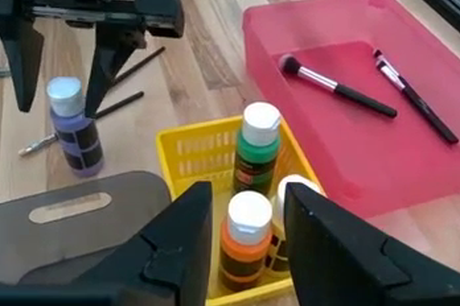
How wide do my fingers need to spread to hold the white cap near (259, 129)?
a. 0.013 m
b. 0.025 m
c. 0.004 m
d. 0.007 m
b.
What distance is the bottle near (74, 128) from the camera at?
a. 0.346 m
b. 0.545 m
a.
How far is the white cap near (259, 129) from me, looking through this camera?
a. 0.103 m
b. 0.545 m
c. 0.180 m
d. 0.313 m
d.
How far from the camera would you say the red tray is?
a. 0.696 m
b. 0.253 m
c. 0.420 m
c.
